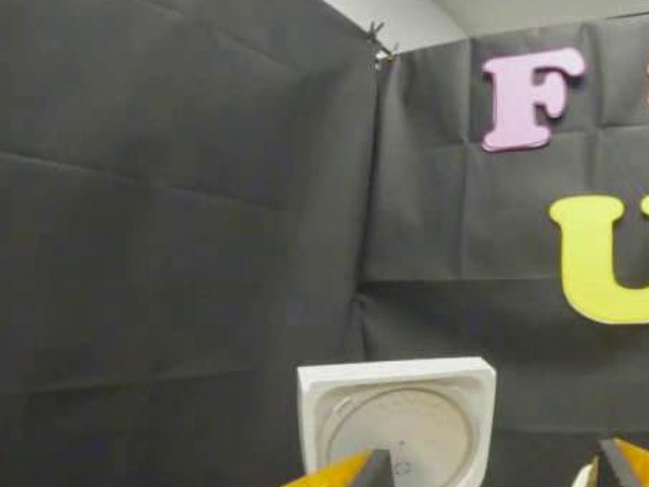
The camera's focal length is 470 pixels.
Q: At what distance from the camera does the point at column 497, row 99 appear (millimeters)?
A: 1175
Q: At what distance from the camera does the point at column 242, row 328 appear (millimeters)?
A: 1019
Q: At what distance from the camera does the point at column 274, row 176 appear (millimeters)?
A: 1139
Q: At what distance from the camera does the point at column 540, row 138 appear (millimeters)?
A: 1051
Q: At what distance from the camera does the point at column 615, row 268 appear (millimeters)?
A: 837
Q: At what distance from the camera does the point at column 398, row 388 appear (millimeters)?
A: 523
